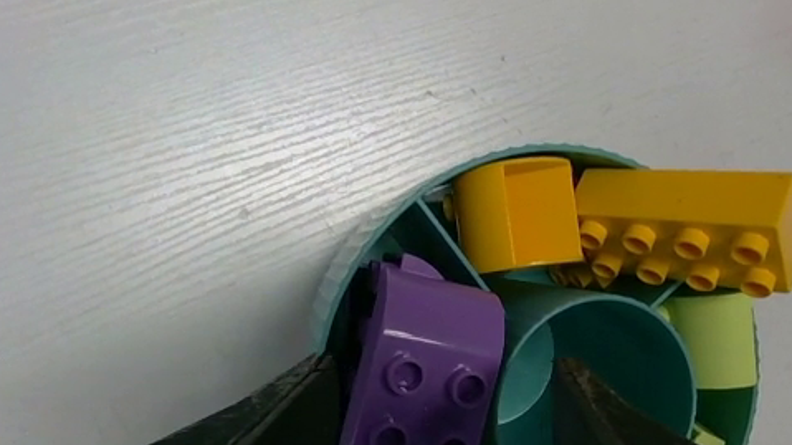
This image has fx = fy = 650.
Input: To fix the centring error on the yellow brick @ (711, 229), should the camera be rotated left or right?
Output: right
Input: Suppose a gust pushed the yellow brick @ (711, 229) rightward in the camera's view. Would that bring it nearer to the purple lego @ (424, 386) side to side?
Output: no
